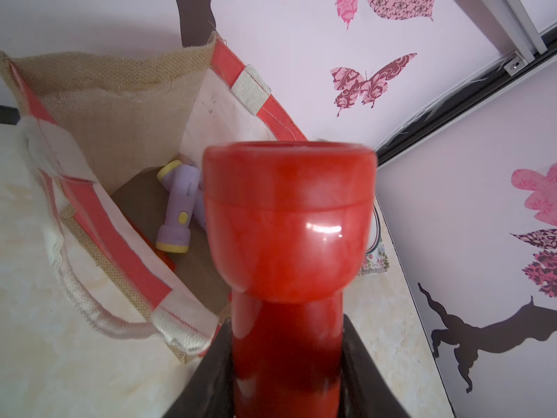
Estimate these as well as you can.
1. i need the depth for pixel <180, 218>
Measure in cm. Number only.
33.6
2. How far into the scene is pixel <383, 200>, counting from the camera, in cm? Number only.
80.7
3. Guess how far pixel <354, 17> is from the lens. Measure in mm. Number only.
361
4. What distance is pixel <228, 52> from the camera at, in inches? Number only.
9.8
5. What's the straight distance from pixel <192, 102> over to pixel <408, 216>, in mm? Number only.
698
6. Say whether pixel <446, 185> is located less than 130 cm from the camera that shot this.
yep
